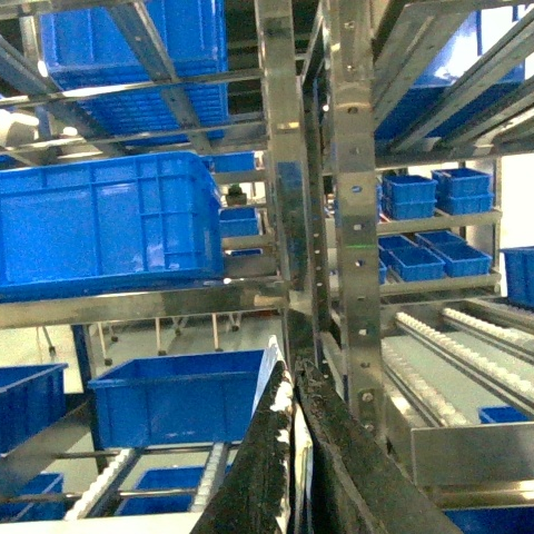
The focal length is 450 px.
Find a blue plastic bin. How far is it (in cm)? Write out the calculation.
Location: (124, 221)
Edges: (57, 166), (70, 289)
Apparent size = √((70 − 57)² + (289 − 166)²) = 124 px
True size ≈ 17.2 cm
Distance = focal length × true size / apparent size = 450 × 17.2 / 124 = 62.4 cm
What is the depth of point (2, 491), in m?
0.93
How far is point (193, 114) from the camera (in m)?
0.99
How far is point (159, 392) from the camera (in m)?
1.13
